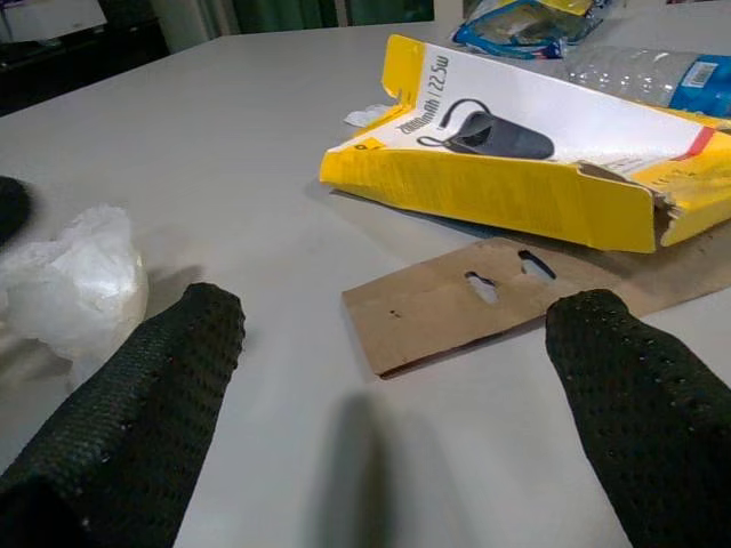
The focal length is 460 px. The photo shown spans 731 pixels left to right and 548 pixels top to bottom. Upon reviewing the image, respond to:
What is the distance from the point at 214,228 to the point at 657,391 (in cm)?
22.5

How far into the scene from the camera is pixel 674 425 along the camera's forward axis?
6.1cm

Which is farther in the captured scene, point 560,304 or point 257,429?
point 257,429

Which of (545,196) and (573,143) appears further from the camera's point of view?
(573,143)

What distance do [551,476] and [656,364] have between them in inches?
2.41

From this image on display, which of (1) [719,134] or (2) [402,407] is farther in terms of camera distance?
(1) [719,134]

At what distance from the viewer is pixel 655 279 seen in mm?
162

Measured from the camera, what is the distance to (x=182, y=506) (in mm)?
72

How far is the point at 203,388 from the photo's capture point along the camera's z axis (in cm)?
7.9

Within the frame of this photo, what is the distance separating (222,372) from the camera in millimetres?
87

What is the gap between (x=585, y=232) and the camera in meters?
0.156

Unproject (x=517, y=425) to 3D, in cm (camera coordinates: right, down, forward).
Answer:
(4.3, 4.4, 12.8)

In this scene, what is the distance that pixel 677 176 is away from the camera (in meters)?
0.165

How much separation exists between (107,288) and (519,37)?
1.420 ft

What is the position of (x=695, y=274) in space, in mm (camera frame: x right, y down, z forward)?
(118, 2, 161)

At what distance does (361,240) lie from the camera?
8.63 inches

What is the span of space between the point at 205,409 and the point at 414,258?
13.4 centimetres
